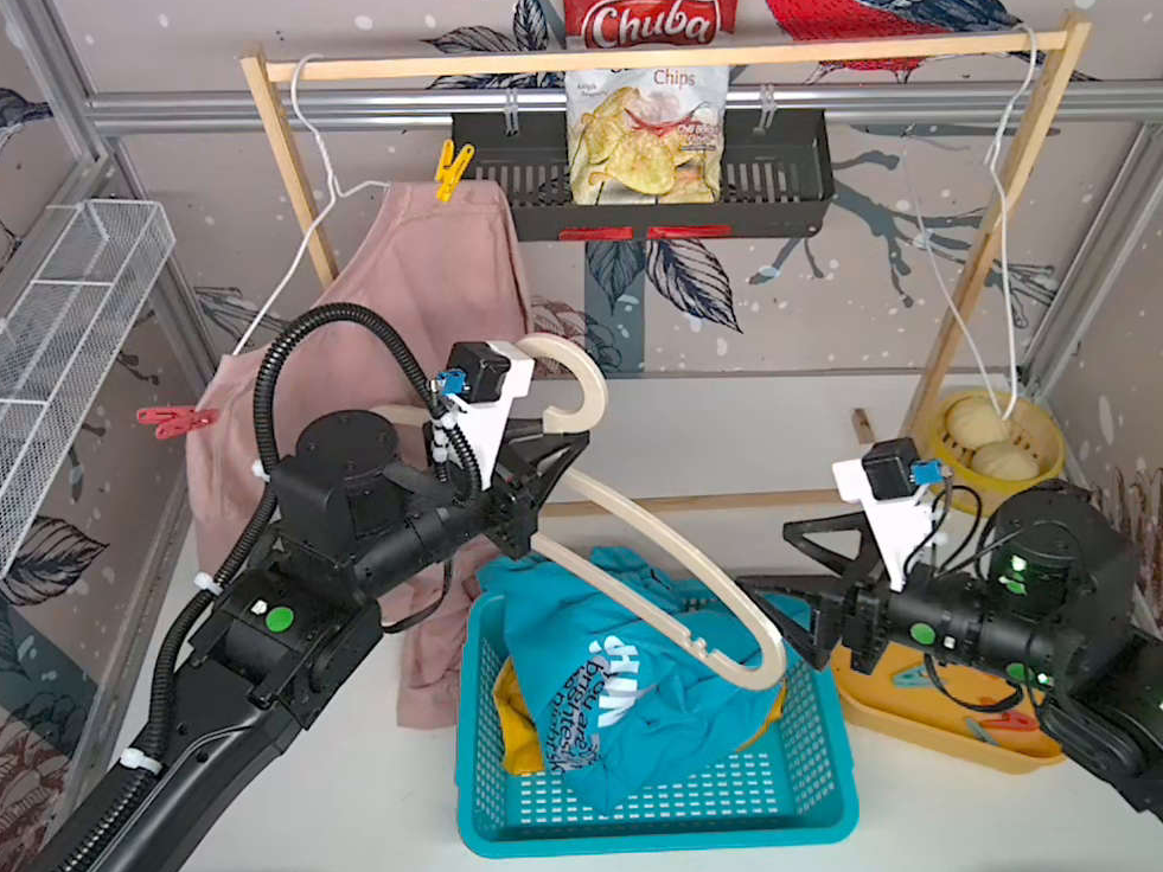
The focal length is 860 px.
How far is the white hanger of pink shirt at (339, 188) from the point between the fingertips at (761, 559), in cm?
43.7
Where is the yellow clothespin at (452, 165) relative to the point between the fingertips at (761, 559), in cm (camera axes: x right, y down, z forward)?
-25.1, -34.0, 14.4
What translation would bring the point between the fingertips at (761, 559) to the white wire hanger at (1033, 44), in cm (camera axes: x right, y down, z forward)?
19.3, -37.5, -1.6
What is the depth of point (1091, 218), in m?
1.090
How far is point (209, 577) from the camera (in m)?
0.518
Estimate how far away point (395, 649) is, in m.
0.951
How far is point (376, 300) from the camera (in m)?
0.760
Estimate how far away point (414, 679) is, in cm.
92.8
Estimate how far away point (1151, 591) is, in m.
1.050
